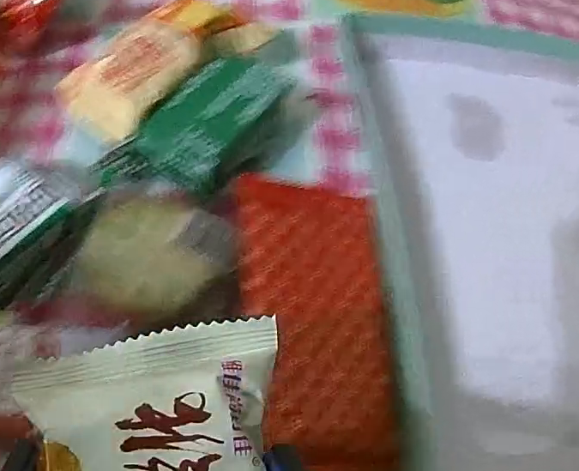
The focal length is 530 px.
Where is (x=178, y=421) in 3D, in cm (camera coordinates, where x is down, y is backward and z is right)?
(3.6, -9.6, -2.1)

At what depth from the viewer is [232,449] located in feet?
0.315

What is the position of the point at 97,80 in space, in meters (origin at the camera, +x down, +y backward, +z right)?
(-0.076, -0.231, -0.086)

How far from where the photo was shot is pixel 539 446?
188 mm

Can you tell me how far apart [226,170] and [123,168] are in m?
0.053

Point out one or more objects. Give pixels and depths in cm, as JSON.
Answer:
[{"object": "red packet", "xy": [318, 319], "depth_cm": 19.2}, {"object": "empty box", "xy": [569, 244], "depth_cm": 23.8}]

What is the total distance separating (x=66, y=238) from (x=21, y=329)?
0.047 meters

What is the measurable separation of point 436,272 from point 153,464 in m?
0.162

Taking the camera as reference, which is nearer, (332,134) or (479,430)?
(479,430)

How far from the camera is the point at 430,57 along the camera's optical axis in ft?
0.947

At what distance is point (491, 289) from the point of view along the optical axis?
8.71 inches

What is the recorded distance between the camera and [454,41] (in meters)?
0.281

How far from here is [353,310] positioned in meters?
0.199

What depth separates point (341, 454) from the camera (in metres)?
0.167

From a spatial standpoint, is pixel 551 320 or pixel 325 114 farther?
pixel 325 114

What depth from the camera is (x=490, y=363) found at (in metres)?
0.204

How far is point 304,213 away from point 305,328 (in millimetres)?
50

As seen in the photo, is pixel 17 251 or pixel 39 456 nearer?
pixel 39 456
